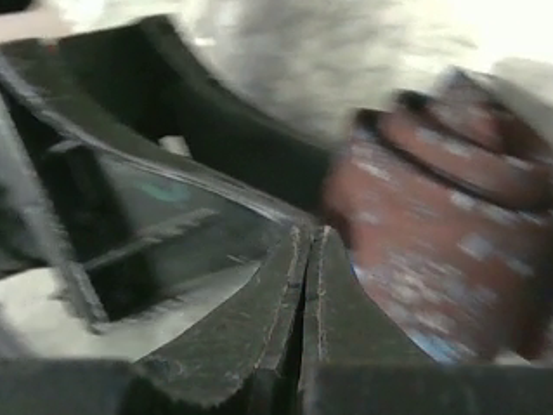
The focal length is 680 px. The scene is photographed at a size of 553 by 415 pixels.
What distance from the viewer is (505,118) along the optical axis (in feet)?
0.615

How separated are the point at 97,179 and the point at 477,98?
12.5 cm

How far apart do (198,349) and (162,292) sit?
0.156 meters

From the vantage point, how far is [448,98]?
196 mm

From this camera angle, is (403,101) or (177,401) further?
(403,101)

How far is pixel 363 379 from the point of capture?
35 mm

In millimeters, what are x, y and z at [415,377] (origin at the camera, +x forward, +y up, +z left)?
(34, -9, -7)

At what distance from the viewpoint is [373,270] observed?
20.1 cm

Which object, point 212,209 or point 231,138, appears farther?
point 231,138

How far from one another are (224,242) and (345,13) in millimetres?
104

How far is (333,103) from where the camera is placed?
0.880ft

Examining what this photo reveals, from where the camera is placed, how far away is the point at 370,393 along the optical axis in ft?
0.112

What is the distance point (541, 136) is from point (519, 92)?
0.057ft

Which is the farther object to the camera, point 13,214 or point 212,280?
point 13,214

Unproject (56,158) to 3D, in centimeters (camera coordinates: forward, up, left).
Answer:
(22.7, 1.6, 7.1)

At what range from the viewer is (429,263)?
187 millimetres

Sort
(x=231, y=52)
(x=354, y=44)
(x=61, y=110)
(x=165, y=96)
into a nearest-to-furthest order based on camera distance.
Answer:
(x=61, y=110) < (x=354, y=44) < (x=165, y=96) < (x=231, y=52)

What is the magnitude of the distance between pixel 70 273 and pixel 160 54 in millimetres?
96

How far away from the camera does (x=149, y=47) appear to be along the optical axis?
0.904 ft

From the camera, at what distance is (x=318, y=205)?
25.8 centimetres

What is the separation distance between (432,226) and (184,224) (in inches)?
3.22

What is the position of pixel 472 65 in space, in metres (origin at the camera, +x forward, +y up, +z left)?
(0.218, 0.047, -0.065)

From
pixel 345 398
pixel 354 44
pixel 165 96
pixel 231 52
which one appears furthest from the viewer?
pixel 231 52
